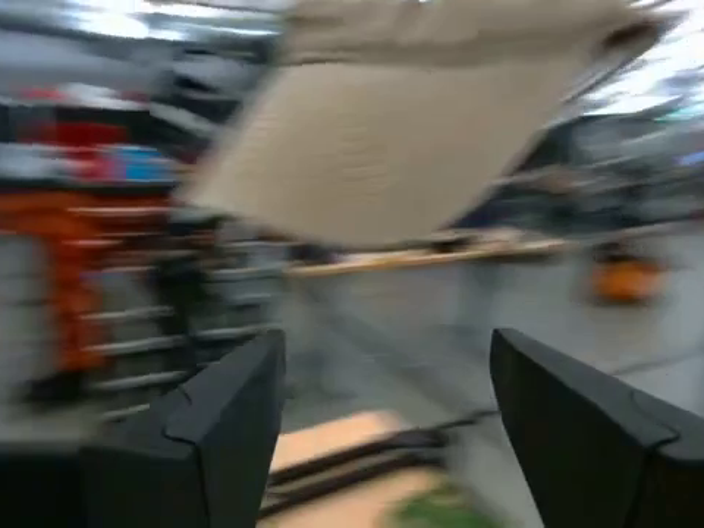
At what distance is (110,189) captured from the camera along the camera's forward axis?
208.5 centimetres

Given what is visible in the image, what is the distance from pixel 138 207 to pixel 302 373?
4.610 ft

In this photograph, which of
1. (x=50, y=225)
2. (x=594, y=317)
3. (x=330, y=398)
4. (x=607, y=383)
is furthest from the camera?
(x=594, y=317)

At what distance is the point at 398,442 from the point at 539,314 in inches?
137.10

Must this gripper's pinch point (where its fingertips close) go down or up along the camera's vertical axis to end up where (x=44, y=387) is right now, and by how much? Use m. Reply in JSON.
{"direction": "down", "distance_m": 0.626}

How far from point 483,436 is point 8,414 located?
2.369 meters

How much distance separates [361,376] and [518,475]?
1.109 m

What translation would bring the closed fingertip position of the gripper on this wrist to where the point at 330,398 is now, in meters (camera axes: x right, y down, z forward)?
(-0.128, 0.737, 2.538)

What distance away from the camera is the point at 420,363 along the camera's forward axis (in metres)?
3.105

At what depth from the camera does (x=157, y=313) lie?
7.420ft

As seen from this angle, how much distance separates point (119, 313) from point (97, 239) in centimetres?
37.2

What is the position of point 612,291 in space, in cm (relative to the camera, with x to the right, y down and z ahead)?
(227.4, 23.7, 415.2)

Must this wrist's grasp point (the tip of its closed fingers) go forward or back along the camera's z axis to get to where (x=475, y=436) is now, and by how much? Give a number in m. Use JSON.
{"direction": "forward", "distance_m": 2.220}

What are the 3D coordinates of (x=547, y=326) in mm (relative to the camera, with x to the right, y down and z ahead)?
(1554, 495, 3769)

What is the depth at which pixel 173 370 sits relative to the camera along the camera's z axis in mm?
2314

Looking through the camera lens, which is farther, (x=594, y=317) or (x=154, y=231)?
(x=594, y=317)

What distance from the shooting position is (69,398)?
238.8 cm

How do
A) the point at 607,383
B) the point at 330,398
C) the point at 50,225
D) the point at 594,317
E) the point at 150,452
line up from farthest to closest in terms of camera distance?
the point at 594,317
the point at 330,398
the point at 50,225
the point at 607,383
the point at 150,452

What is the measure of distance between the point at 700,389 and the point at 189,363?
9.524 feet

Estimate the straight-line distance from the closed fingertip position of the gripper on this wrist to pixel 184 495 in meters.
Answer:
0.062

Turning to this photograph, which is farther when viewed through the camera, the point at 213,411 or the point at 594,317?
the point at 594,317

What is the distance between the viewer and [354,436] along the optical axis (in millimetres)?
896

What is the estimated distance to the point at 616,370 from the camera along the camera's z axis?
3.032 metres

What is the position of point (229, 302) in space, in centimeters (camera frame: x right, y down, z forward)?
(-61.9, 19.6, 236.4)

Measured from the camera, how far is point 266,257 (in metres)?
2.370

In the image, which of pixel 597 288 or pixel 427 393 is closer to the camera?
pixel 427 393

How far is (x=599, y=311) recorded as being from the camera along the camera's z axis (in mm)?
4112
